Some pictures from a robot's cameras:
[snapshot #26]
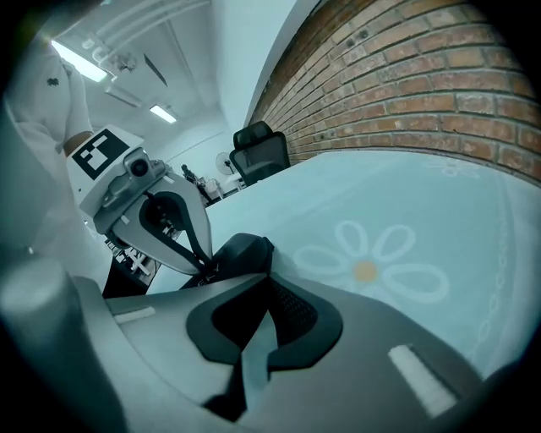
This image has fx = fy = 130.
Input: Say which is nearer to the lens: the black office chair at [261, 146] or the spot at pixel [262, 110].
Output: black office chair at [261, 146]
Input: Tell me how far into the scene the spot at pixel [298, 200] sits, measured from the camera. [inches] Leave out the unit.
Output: 11.2
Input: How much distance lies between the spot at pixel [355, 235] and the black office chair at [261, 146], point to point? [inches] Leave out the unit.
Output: 41.9
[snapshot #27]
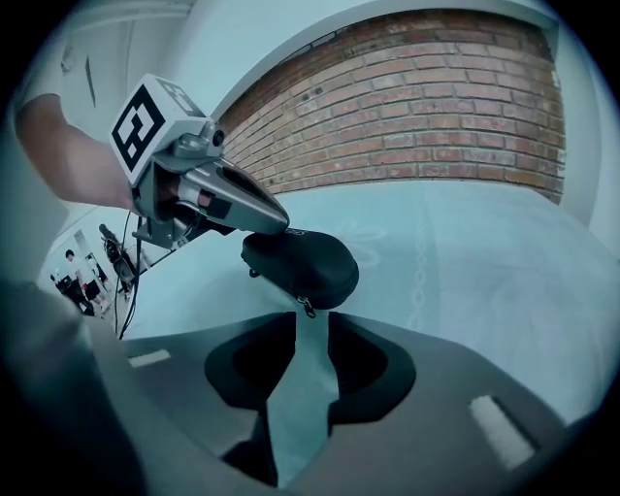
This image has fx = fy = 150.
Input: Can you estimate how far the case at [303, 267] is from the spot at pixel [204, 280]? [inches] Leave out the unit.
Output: 8.5
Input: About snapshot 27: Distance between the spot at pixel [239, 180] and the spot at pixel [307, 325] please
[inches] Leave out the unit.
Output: 6.4
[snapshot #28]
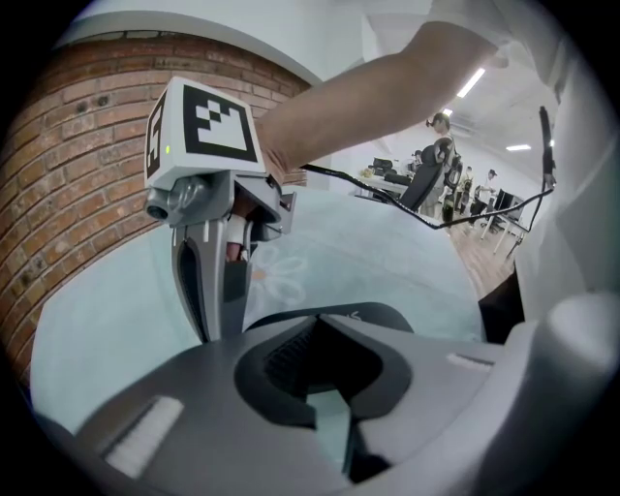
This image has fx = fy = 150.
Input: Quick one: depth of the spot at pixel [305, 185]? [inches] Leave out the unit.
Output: 41.0
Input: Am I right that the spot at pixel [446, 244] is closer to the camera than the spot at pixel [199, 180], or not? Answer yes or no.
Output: No
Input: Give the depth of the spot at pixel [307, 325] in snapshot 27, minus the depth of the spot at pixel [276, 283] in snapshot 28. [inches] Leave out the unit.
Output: -3.3
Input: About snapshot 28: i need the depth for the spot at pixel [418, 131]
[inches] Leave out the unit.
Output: 132.5
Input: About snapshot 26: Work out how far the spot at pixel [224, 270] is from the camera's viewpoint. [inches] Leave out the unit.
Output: 4.1
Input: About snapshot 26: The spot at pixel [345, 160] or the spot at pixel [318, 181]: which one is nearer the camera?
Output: spot at pixel [318, 181]
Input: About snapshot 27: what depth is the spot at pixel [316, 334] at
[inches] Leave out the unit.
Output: 4.5
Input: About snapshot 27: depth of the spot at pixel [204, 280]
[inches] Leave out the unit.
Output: 9.0
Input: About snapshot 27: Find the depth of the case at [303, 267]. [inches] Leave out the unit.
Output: 4.7
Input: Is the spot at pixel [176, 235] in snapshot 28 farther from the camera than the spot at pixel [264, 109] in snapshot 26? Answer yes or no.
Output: No
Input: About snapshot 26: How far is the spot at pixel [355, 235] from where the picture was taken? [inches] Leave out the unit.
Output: 5.6
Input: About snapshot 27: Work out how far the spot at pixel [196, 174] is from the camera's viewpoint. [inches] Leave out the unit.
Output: 3.6
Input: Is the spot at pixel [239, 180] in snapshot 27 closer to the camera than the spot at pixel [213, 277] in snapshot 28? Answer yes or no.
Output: No
